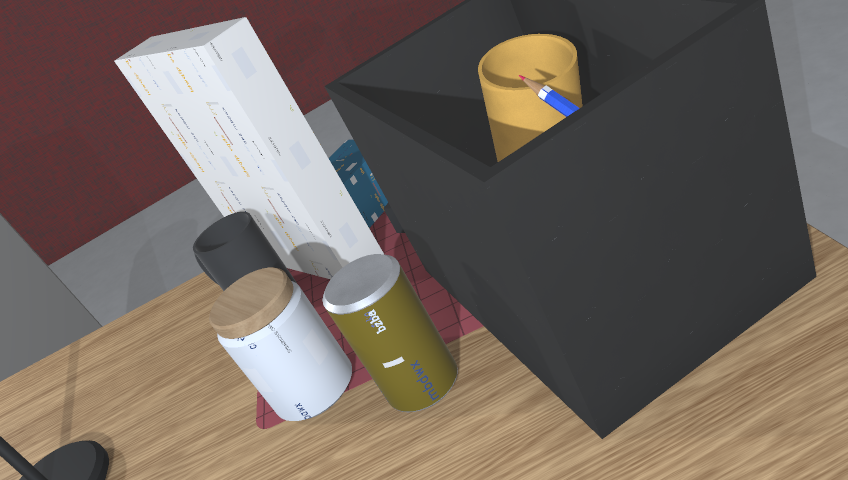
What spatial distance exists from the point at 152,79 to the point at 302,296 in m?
0.315

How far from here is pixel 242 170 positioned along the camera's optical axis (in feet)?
2.537

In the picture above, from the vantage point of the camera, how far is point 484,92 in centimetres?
57.1

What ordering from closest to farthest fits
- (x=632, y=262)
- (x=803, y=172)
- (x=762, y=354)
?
(x=632, y=262) → (x=762, y=354) → (x=803, y=172)

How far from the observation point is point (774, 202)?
0.487 meters

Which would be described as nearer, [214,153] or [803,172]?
[214,153]

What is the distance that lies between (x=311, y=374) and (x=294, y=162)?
0.218 metres

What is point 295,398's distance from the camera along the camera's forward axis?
2.056 ft

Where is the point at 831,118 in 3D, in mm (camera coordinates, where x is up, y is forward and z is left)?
(351, 2111, -1176)

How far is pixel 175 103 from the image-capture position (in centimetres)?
76.7

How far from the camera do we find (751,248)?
49.3cm

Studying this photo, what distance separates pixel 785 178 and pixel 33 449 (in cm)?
79.2

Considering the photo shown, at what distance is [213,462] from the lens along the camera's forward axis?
0.658 meters

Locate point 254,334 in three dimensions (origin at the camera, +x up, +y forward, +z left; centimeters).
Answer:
(-7.7, 59.3, 13.7)

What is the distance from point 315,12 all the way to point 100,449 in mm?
3544

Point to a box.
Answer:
(249,142)

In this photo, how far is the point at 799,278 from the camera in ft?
1.724

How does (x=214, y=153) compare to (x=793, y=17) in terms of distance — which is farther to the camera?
(x=793, y=17)

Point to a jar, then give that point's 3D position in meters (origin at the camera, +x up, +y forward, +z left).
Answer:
[281, 344], at (-0.086, 0.599, 0.117)
